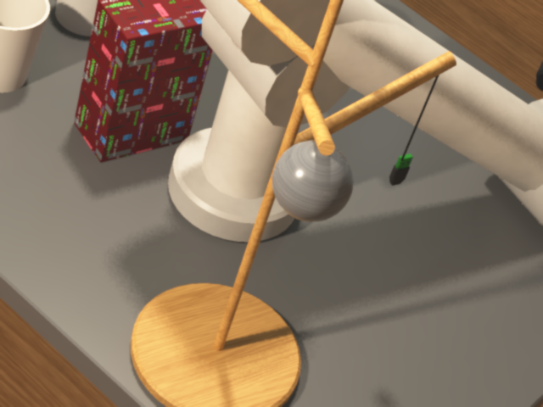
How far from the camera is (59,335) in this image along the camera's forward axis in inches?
50.89

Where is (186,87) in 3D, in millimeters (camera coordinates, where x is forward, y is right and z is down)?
(1432, -84, -115)

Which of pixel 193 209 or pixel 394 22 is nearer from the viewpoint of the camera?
pixel 394 22

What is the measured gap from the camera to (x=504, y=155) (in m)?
1.428

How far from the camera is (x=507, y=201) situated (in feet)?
5.092

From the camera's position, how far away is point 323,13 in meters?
1.226

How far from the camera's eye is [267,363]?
4.267 ft

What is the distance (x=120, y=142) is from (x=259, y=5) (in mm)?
414

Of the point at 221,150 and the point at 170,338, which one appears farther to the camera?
the point at 221,150

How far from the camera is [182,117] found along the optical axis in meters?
1.464

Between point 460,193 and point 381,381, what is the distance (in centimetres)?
28.9

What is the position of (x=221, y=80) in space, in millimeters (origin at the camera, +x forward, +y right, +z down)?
(1577, -55, -134)

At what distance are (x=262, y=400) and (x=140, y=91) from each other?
1.085 feet

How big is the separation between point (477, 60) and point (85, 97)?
0.514 m

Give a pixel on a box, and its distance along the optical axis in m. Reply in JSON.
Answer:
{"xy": [142, 75], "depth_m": 1.382}

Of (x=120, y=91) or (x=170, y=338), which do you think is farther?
(x=120, y=91)

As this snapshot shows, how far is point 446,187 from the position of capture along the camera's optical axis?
5.065ft

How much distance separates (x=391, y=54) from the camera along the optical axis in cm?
129.5

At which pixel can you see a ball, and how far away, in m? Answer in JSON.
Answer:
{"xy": [312, 182], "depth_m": 0.980}
